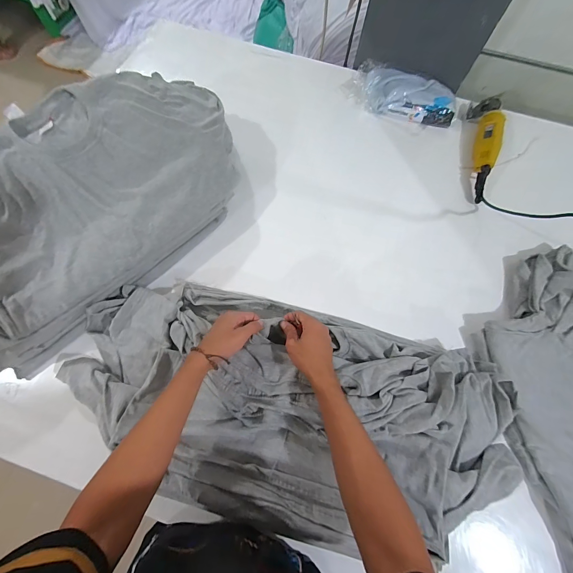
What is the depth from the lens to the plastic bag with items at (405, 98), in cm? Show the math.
Opposite edges: (354, 81), (454, 112)
Actual size across the view ≈ 30.8 cm
Size in the image = sqrt((454 - 354)^2 + (112 - 81)^2) = 105 px
Focal length ≈ 290 px
Depth = focal length * actual size / size in the image = 290 * 30.8 / 105 = 85.1 cm
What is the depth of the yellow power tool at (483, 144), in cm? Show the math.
Opposite edges: (474, 105), (483, 200)
Actual size across the view ≈ 25.9 cm
Size in the image = sqrt((483 - 474)^2 + (200 - 105)^2) = 95 px
Depth = focal length * actual size / size in the image = 290 * 25.9 / 95 = 79.1 cm
